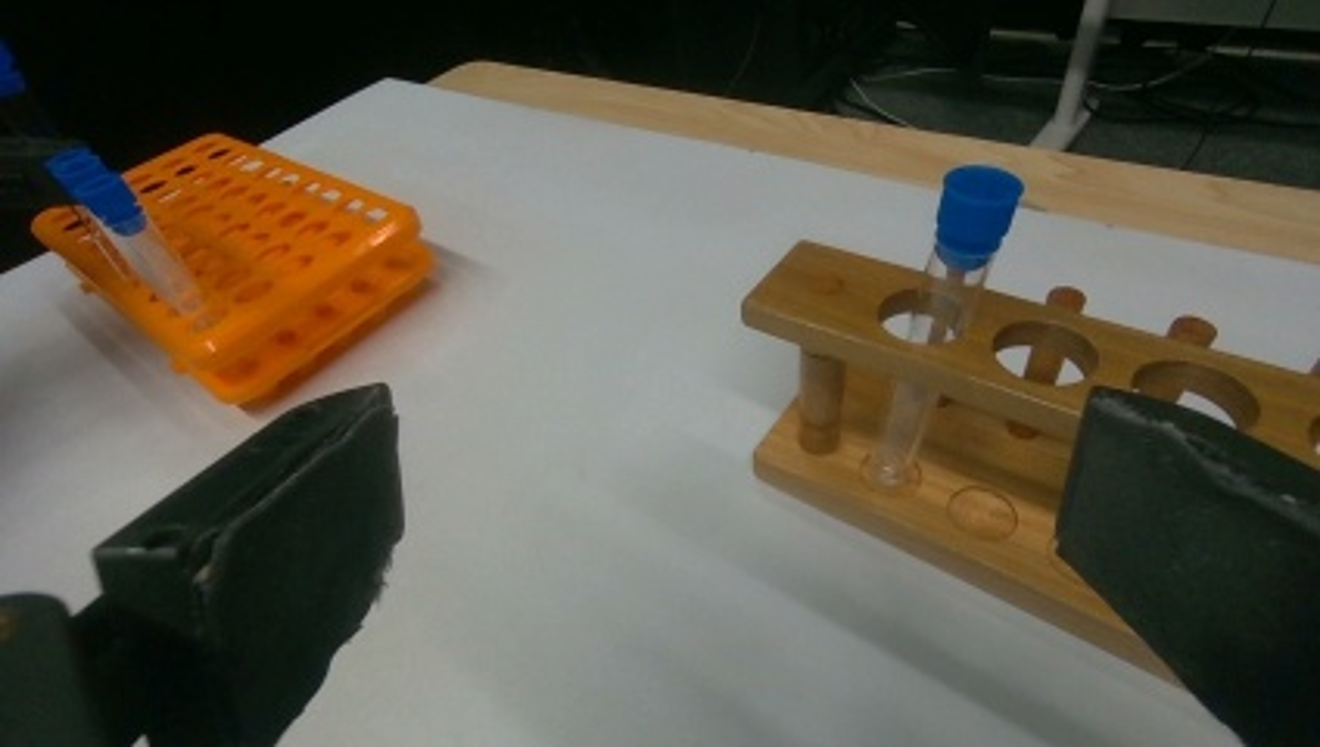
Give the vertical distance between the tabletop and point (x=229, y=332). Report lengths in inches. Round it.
2
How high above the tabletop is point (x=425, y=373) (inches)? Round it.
0
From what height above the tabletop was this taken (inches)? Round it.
8
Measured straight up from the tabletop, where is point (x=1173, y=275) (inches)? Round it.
0
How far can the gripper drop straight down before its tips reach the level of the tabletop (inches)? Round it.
5
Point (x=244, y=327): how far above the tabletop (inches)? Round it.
2
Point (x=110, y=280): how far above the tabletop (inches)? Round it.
2
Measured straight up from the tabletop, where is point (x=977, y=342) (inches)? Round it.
3
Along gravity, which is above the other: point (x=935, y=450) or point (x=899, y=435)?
point (x=899, y=435)
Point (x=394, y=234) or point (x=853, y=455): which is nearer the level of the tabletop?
point (x=853, y=455)
